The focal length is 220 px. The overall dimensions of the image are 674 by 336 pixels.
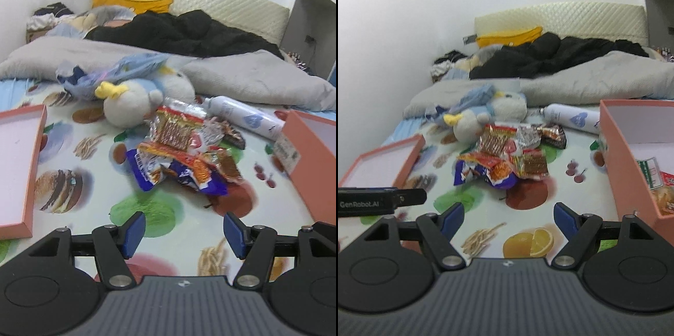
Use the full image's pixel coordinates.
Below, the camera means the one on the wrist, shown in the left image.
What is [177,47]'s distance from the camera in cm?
64.4

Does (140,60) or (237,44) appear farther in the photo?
(237,44)

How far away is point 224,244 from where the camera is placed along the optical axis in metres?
0.278

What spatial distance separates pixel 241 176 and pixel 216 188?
0.292ft

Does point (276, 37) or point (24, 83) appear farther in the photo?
point (276, 37)

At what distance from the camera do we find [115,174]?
0.350 metres

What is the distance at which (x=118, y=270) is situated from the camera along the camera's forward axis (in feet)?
0.220

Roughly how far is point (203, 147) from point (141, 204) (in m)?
0.167

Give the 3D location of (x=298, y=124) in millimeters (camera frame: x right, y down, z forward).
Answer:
(266, -90, 381)

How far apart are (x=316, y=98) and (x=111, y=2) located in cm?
158.7

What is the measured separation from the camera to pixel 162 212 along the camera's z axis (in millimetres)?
307

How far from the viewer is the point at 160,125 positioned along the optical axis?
400mm

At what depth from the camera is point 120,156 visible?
380 millimetres

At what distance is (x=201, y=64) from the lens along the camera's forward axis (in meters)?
0.595

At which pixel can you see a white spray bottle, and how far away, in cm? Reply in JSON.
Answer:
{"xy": [243, 118], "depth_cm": 49.8}

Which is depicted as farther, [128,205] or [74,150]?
[74,150]

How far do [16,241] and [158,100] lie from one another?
0.345 m

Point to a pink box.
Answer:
(327, 145)

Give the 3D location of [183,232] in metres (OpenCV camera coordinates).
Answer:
(0.020, 0.088, 0.285)

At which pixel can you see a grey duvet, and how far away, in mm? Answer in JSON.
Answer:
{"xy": [243, 70], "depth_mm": 666}
